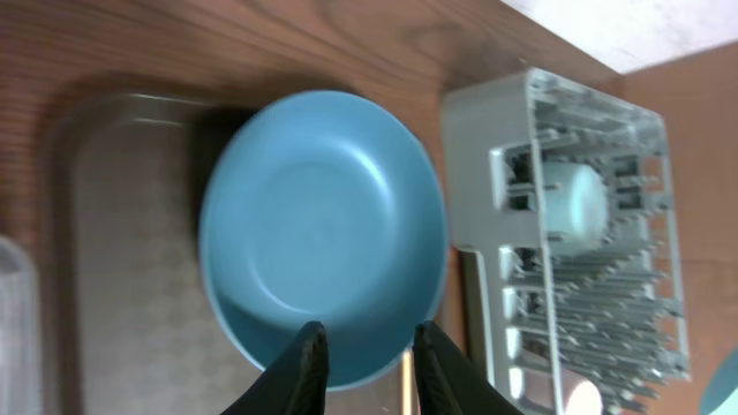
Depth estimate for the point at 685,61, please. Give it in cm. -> I'd say 74.4 centimetres.
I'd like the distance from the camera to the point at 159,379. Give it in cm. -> That's 22.0 centimetres.
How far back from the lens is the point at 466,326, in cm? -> Approximately 41.2 centimetres.
